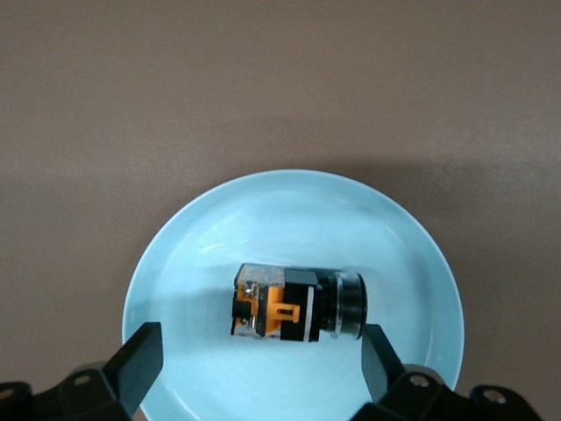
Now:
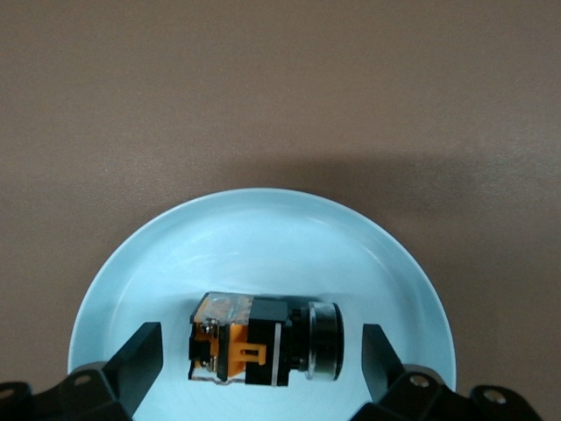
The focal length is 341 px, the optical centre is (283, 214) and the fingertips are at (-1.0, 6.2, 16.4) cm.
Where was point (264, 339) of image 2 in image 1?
[298, 300]
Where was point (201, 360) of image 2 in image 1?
[241, 319]
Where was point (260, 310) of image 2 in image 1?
[293, 277]
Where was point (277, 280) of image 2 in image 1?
[306, 253]
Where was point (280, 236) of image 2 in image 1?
[309, 214]
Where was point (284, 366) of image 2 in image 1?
[315, 323]
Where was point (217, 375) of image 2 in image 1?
[256, 331]
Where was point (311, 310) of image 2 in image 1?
[338, 279]
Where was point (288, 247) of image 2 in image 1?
[317, 224]
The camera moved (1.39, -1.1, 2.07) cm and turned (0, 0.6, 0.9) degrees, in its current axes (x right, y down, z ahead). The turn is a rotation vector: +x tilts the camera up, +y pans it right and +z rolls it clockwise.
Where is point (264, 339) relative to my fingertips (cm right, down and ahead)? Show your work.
Match in image 1: (298, 300)
Lens distortion: small
Without the rotation = (298, 300) rotated by (0, -0.6, -0.9) degrees = (296, 300)
Parallax in y = 300 - 339 = -39 px
Pixels from centre = 300 - 214 = 86 px
Depth = (focal length * move down - pixels from centre * move ahead) / parallax = (341 * (-1.1) - 86 * 2.07) / (-39) = (-375.1 - 178.02) / (-39) = -553.12 / (-39) = 14.2 cm
Right of the camera = (x - centre x) * depth / focal length = (264 - 283) * 14.2 / 341 = -0.8 cm
Down from the camera = (y - centre y) * depth / focal length = (339 - 214) * 14.2 / 341 = 5.2 cm
Offset = (right, down, depth) - fingertips = (-0.8, 5.2, 14.2) - (-1.0, 6.2, 16.4) = (0.2, -1.0, -2.2) cm
Between the fingers? maybe
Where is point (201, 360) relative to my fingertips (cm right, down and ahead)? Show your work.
Match in image 1: (241, 319)
Lens distortion: small
Without the rotation = (241, 319) rotated by (0, -0.6, -0.9) degrees = (239, 320)
Parallax in y = 320 - 360 = -40 px
Pixels from centre = 320 - 214 = 106 px
Depth = (focal length * move down - pixels from centre * move ahead) / parallax = (341 * (-1.1) - 106 * 2.07) / (-40) = (-375.1 - 219.42) / (-40) = -594.52 / (-40) = 14.9 cm
Right of the camera = (x - centre x) * depth / focal length = (201 - 283) * 14.9 / 341 = -3.6 cm
Down from the camera = (y - centre y) * depth / focal length = (360 - 214) * 14.9 / 341 = 6.4 cm
Offset = (right, down, depth) - fingertips = (-3.6, 6.4, 14.9) - (-1.0, 6.2, 16.4) = (-2.6, 0.2, -1.5) cm
Between the fingers? maybe
